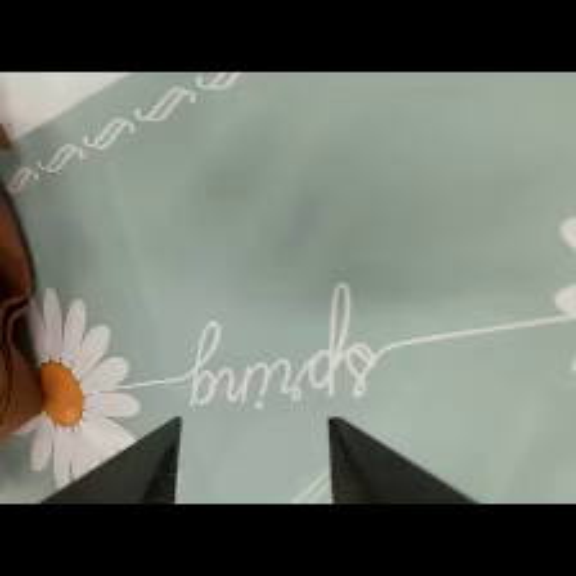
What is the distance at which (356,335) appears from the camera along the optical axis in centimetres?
23.1

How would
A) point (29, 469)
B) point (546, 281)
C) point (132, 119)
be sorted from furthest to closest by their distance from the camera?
point (29, 469) → point (132, 119) → point (546, 281)

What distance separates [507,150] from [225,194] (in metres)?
0.110

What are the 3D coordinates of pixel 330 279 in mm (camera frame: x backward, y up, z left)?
(-231, 16, -32)

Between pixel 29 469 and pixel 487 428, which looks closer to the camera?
pixel 487 428

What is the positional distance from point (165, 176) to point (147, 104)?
3.1 centimetres

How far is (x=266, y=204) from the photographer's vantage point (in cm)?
23.9

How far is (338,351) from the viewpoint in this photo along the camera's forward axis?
23.6 centimetres

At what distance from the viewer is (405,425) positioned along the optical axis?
0.227 meters

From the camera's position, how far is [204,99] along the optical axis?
0.794 ft

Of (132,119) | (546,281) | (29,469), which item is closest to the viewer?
(546,281)

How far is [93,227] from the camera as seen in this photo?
0.291 m

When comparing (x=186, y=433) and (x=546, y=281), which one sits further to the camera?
(x=186, y=433)

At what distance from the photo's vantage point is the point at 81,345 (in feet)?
1.034

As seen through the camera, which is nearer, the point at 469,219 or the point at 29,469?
the point at 469,219

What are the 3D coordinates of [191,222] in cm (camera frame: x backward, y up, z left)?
(-26.0, 4.3, 2.6)

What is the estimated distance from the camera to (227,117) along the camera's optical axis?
238 millimetres

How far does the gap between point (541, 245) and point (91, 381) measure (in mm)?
227

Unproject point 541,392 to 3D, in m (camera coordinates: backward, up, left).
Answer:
(-0.200, -0.024, -0.098)

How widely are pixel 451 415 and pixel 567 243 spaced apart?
2.81 inches

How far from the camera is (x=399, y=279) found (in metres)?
0.217
